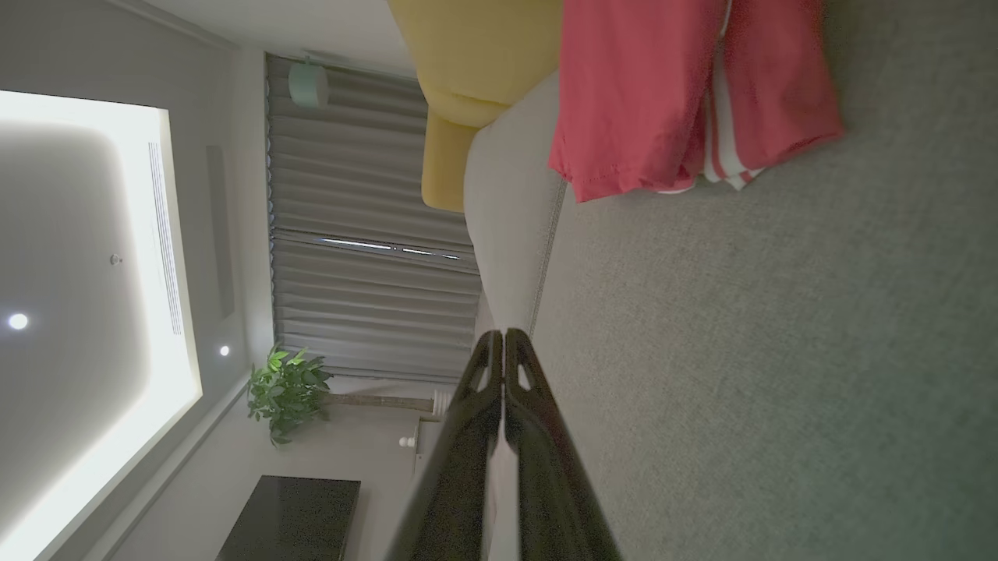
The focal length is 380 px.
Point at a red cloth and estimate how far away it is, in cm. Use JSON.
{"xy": [698, 94], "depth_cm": 13.4}
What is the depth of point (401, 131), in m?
3.338
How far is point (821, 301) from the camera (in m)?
0.119
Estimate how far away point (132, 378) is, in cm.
236.6
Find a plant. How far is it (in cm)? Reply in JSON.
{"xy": [285, 392], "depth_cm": 315.4}
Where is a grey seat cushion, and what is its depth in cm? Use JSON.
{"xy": [511, 244], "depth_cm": 69.9}
